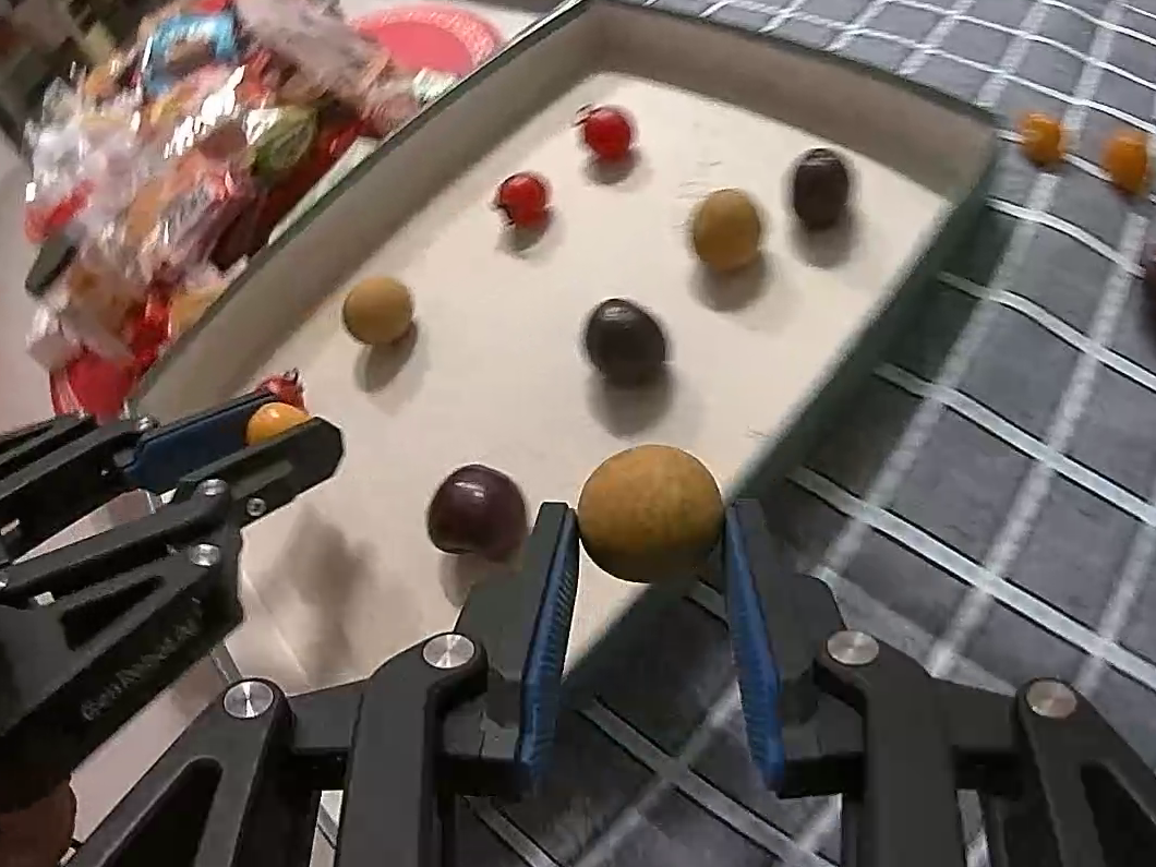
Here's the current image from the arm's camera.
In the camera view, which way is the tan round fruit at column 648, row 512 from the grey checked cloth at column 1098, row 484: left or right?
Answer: Left.
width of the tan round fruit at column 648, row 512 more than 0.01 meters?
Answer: Yes.
